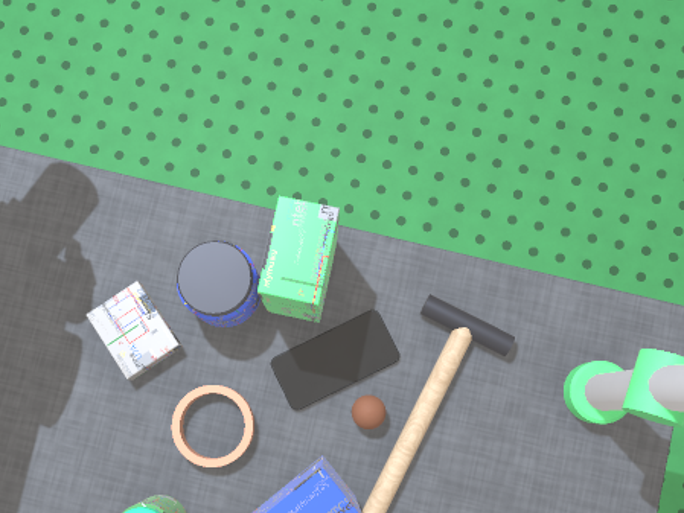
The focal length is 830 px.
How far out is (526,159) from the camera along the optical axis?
1704 millimetres

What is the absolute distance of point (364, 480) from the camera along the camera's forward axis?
3.125ft

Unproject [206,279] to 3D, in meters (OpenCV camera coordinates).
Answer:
(-0.148, 0.025, 0.892)

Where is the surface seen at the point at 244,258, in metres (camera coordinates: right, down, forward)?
(-0.107, 0.002, 0.898)

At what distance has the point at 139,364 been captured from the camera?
0.943 metres

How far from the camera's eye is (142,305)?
0.956m

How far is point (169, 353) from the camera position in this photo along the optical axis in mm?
965

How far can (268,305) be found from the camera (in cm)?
91.6

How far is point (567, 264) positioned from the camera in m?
1.666

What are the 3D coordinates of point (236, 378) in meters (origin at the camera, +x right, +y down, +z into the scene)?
(-0.126, 0.146, 0.971)

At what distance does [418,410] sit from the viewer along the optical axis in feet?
3.105

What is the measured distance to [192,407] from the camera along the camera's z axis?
96.4cm
